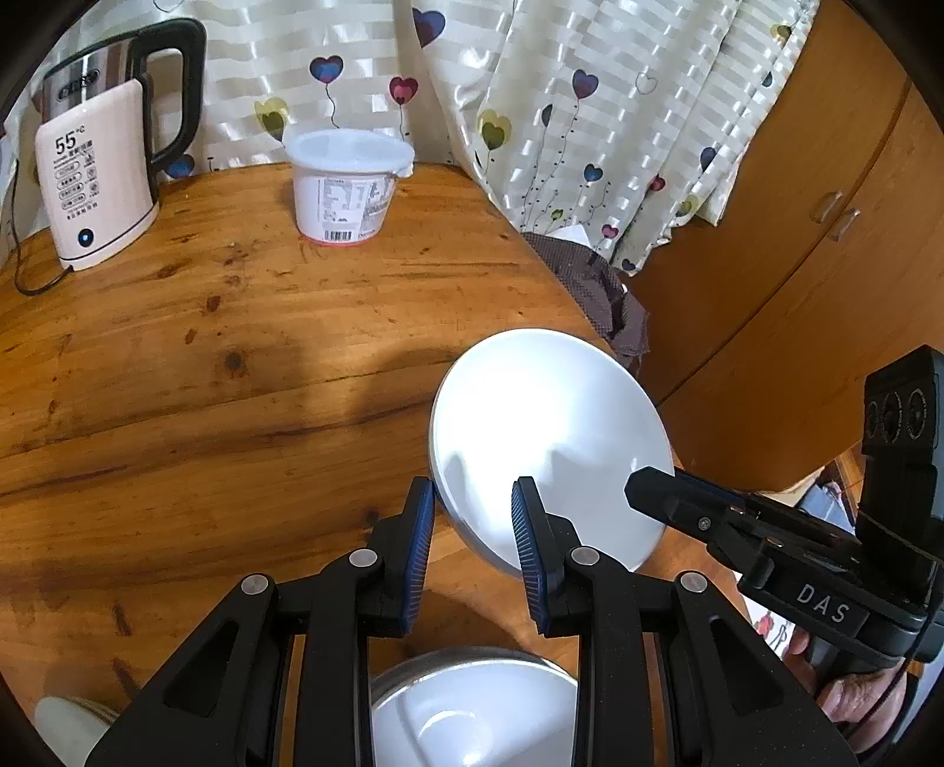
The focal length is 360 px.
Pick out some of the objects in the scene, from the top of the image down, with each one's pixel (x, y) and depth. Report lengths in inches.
1. white plastic tub: [344, 180], 9.5 in
2. brown cloth: [618, 317], 26.3 in

